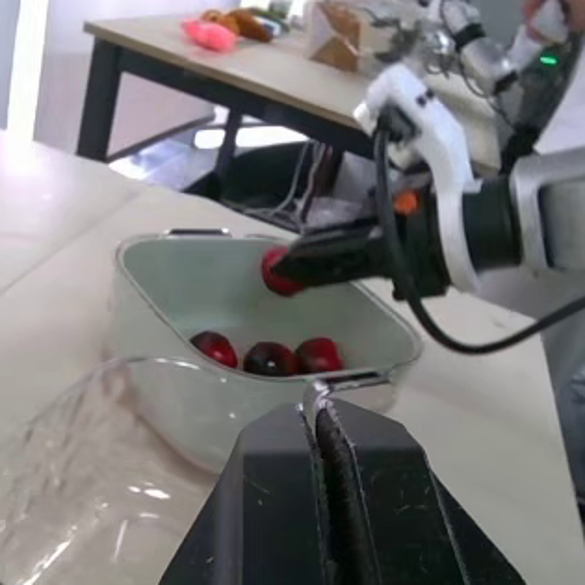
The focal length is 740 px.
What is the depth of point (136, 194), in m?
0.719
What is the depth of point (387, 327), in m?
0.405
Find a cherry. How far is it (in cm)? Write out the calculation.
Position in the image: (216, 338)
Endpoints: (195, 336), (237, 357)
Size in pixels = sqrt((237 - 195)^2 + (357 - 336)^2) = 47 px
Physical size ≈ 2.5 cm
Depth = focal length * physical size / size in pixels = 740 * 2.5 / 47 = 39.4 cm
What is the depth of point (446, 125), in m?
0.359
